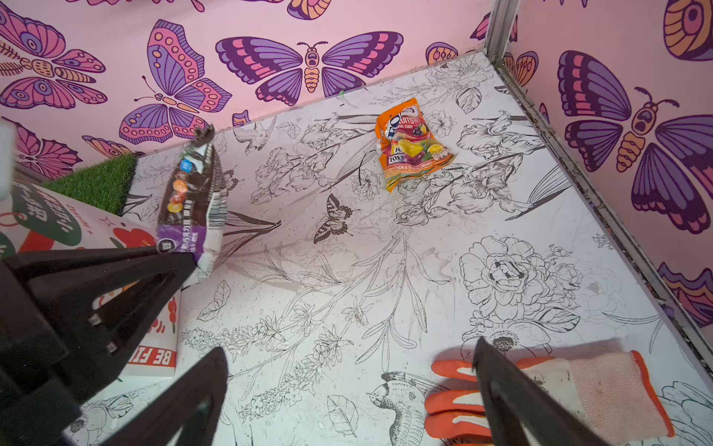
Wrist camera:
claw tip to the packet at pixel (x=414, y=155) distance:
361 millimetres
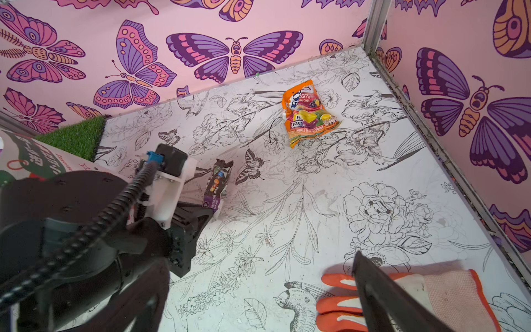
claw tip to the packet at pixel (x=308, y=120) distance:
364 millimetres
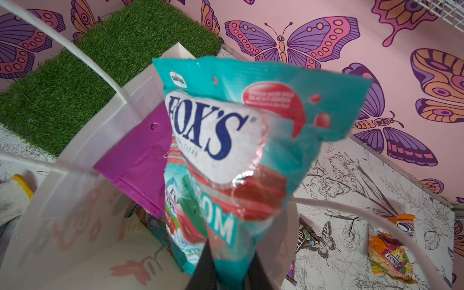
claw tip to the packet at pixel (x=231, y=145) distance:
57 millimetres
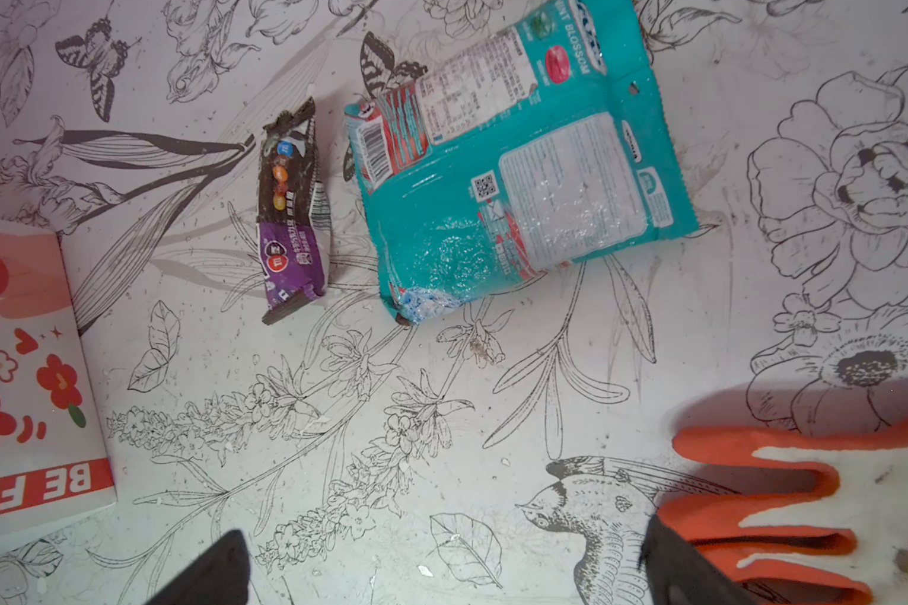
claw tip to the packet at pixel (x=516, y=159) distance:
171 millimetres
